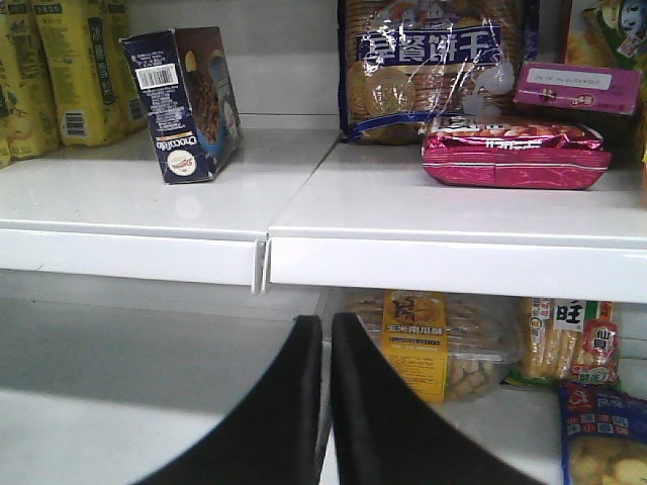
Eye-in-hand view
The estimated depth of the spot at pixel (549, 196) from the camera is 34.3 centimetres.
In this image, the depth of the spot at pixel (634, 140) is roughly 40.3 centimetres.
The camera is separated from the spot at pixel (65, 394) by 64.0 centimetres.
From the viewpoint of this photo, the spot at pixel (300, 464) is 6.2 centimetres away.
From where the picture was taken, the spot at pixel (277, 426) is about 7.1 centimetres away.
The segment joining the spot at pixel (65, 394) and the spot at pixel (501, 449) has a length of 52.7 centimetres.
The spot at pixel (380, 153) sits 50.2 centimetres from the camera.
